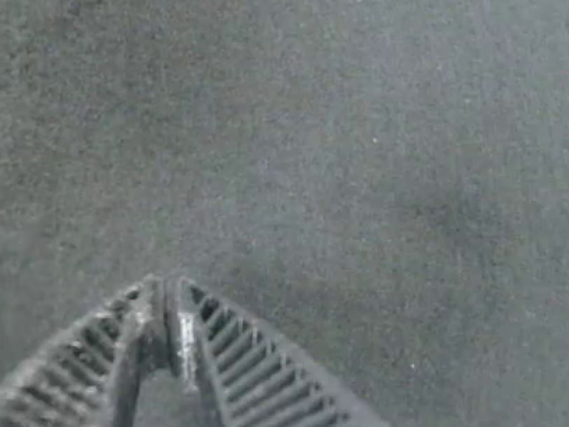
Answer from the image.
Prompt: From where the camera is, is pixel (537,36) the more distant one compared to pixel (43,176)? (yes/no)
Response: yes

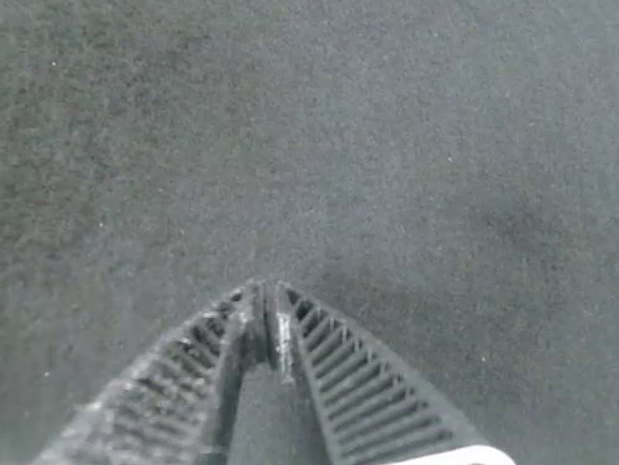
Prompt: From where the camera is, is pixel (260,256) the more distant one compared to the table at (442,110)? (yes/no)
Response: no

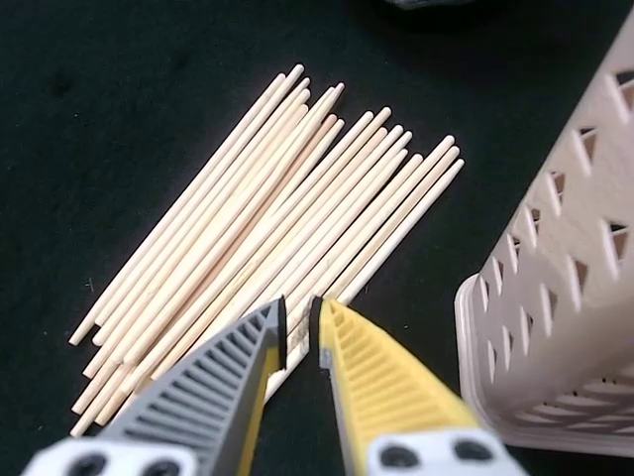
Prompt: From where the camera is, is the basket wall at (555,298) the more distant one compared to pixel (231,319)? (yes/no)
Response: no

